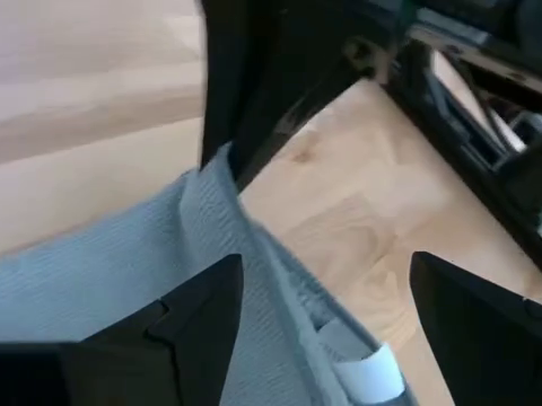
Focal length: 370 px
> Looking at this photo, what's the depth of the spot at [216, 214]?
12.8cm
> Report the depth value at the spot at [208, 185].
12.8cm
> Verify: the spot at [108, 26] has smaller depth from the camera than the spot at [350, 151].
yes
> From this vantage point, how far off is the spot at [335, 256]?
22.9cm
